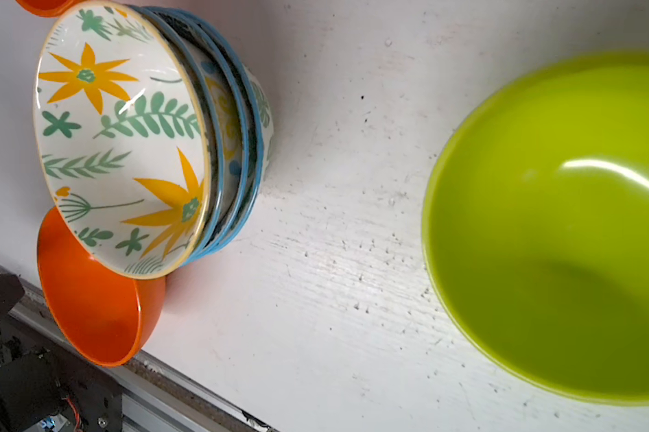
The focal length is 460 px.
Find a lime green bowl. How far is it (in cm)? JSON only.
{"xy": [636, 211], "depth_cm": 18.1}
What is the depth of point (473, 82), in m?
0.211
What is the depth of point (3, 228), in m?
0.469
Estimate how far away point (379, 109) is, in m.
0.237
